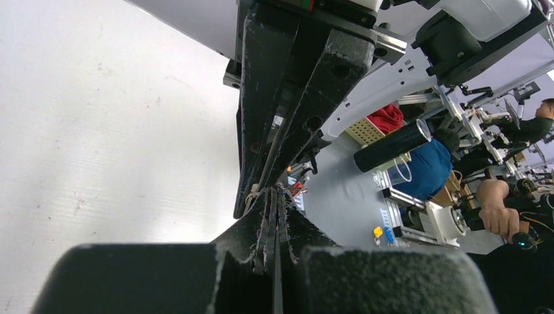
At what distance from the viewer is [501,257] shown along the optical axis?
0.94 meters

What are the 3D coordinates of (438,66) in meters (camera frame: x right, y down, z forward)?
(0.223, -0.133, 0.399)

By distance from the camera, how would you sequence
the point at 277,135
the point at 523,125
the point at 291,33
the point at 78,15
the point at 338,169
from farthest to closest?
the point at 523,125, the point at 338,169, the point at 78,15, the point at 277,135, the point at 291,33

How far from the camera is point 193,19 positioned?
1.966 feet

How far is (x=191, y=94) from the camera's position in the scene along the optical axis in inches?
21.24

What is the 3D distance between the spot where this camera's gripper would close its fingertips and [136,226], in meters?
0.30

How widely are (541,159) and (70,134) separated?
4.88m

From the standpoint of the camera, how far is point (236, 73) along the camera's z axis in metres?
0.20

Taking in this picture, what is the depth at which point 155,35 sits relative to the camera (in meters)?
0.54

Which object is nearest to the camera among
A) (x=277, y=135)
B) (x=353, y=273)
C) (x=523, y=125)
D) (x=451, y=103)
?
(x=353, y=273)

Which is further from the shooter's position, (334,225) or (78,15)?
(334,225)

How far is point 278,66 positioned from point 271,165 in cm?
5.8

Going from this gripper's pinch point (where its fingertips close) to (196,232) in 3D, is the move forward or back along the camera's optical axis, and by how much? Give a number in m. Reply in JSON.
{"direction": "forward", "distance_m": 0.273}

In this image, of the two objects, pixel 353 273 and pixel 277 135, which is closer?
pixel 353 273

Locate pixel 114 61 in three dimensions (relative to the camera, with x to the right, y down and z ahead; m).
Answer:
(-0.272, -0.159, 0.457)

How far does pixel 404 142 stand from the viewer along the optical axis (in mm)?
775

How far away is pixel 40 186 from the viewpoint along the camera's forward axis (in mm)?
321

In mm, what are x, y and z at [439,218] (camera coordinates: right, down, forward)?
(577, 214, 1023)

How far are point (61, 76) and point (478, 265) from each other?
4.139 ft

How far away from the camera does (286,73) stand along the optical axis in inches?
5.51

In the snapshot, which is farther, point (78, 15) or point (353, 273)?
point (78, 15)

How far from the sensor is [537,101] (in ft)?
11.15

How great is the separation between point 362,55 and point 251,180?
0.307ft

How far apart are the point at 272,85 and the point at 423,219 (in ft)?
3.50

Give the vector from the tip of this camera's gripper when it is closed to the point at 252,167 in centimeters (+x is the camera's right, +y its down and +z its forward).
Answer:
(-1.5, -1.4, 1.9)

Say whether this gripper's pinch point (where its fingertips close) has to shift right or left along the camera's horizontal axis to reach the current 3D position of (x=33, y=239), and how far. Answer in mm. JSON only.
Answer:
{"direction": "left", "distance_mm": 261}

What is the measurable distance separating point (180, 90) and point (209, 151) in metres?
0.13
